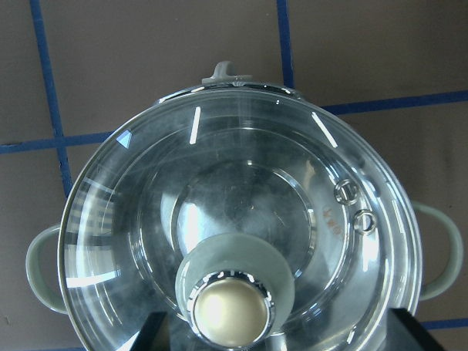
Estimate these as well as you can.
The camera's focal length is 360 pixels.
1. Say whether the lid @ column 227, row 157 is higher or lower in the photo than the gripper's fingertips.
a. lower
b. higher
b
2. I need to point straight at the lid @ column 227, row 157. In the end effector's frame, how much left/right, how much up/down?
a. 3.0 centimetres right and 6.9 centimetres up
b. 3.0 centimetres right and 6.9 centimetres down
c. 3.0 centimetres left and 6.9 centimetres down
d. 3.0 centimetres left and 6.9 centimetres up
d
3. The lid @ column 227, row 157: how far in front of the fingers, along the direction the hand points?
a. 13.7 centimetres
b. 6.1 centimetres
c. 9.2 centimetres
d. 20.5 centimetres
a
